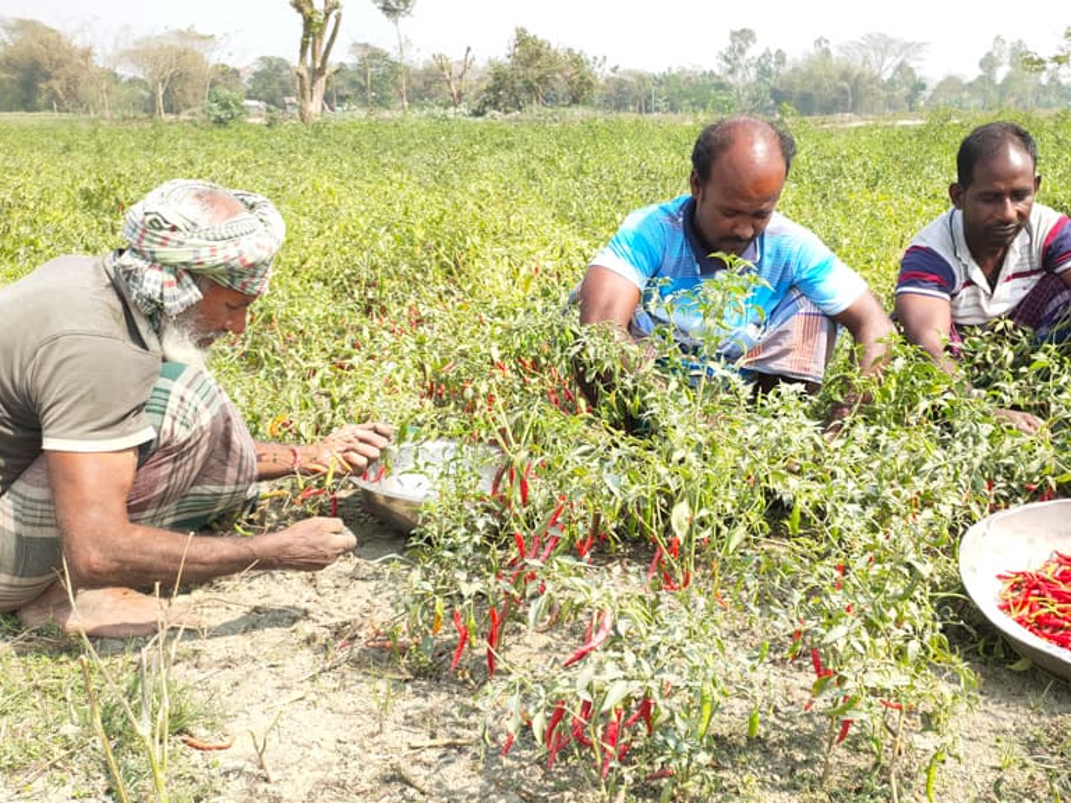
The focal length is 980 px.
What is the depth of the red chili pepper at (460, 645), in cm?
237.9
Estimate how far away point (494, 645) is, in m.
2.314
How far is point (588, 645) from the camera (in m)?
2.041
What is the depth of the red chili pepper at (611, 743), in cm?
193.1
